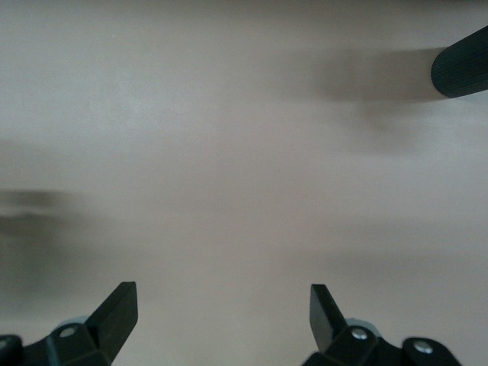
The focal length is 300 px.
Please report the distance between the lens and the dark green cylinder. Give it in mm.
458

